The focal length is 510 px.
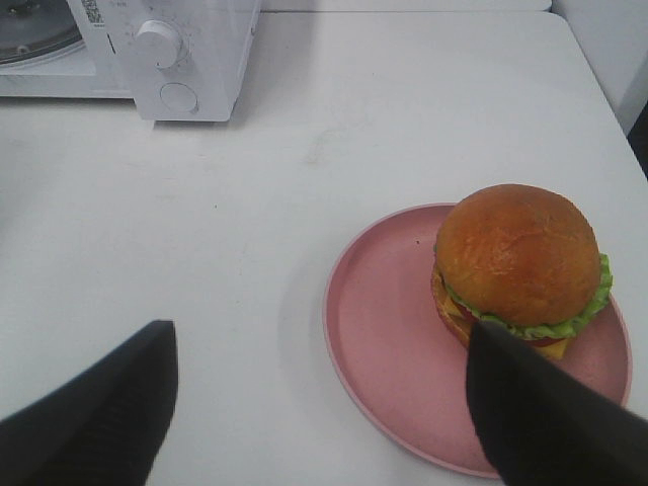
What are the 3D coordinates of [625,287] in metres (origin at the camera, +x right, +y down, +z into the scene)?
(0.230, 0.049, 0.389)

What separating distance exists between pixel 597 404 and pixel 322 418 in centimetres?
26.9

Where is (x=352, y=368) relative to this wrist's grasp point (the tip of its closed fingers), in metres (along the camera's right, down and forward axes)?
(0.019, 0.067, 0.222)

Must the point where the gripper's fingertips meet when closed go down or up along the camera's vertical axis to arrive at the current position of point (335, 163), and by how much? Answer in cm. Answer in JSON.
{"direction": "up", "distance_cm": 8.8}

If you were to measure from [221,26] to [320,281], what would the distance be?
25.5 centimetres

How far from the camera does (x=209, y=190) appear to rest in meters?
0.467

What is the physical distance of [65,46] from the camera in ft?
1.743

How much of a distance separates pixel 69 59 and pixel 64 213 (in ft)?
0.509

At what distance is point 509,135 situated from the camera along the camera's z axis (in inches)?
19.91

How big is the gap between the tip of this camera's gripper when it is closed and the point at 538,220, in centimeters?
20.9

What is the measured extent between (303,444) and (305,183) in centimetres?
23.1

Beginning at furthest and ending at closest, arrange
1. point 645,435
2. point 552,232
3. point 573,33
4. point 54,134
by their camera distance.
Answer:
point 573,33, point 54,134, point 552,232, point 645,435

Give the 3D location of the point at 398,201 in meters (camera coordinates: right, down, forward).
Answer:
(0.067, -0.018, 0.451)

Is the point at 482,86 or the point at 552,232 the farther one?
the point at 482,86

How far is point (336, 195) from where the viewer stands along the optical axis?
0.458 metres

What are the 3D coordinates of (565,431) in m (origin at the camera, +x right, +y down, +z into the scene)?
(0.038, 0.033, 0.080)

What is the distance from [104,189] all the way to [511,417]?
1.476ft

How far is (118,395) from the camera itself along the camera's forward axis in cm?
8.6

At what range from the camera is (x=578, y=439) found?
76 mm

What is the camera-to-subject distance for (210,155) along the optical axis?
19.67 inches

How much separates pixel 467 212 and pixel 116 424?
0.256 meters

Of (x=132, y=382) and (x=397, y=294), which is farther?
(x=397, y=294)

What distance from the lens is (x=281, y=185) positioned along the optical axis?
0.469m

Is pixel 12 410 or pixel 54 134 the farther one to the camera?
pixel 54 134

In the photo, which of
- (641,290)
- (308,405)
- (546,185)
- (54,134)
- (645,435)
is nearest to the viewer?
(645,435)

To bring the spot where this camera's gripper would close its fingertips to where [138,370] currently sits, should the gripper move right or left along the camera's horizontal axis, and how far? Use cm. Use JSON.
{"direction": "left", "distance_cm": 3.4}

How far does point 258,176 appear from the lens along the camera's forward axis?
47.8cm
